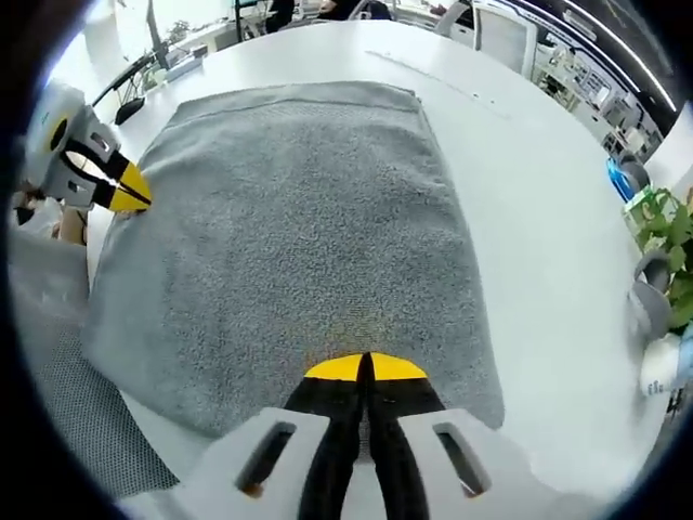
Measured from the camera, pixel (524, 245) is 159 millimetres away.
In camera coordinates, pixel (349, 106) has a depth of 212 millimetres.
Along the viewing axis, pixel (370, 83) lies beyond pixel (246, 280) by 112 millimetres.
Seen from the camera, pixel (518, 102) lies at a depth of 310 millimetres.
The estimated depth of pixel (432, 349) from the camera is 119 millimetres.
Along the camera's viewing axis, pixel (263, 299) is 123 millimetres out.
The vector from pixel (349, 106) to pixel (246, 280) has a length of 204 millimetres.
